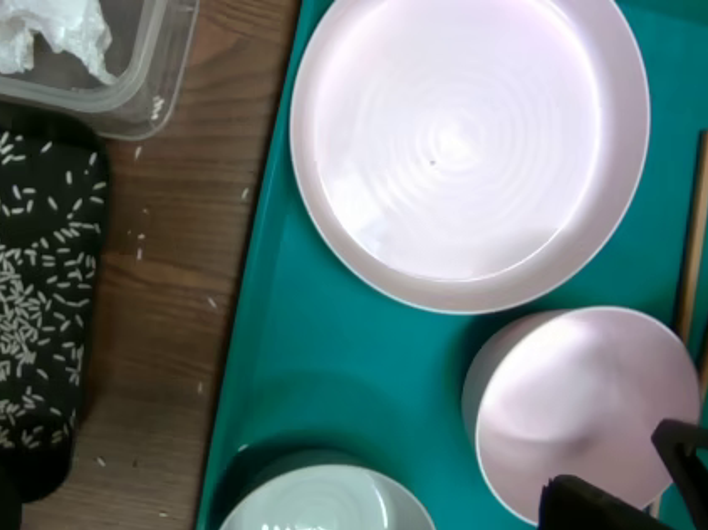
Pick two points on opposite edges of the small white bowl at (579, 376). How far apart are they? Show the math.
Physical size ≈ 12.1 cm
Opposite edges: (467, 428), (698, 395)
Size in pixels = √((698 - 467)² + (428 - 395)²) = 233 px
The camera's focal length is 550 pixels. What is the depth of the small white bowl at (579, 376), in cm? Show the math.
Depth = focal length · physical size / size in pixels = 550 · 12.1 / 233 = 28.6 cm
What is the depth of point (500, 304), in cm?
29.4
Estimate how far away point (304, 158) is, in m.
0.276
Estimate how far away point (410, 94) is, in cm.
28.5
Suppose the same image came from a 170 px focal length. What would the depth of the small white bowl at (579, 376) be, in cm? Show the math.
Depth = focal length · physical size / size in pixels = 170 · 12.1 / 233 = 8.8 cm
